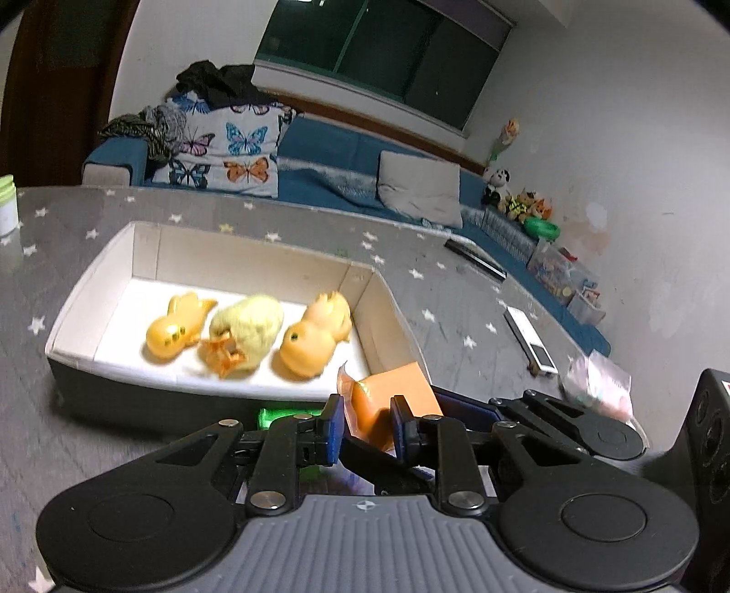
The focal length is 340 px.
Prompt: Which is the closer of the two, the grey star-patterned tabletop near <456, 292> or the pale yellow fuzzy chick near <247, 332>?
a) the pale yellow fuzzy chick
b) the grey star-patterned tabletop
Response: a

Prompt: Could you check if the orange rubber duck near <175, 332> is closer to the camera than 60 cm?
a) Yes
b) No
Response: a

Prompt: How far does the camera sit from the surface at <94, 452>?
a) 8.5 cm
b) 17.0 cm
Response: b

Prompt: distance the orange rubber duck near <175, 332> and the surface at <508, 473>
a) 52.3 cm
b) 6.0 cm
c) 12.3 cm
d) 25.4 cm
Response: d

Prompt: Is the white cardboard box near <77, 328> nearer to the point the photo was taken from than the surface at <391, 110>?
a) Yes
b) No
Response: a

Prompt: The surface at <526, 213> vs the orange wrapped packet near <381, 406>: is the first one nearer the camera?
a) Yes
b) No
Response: b

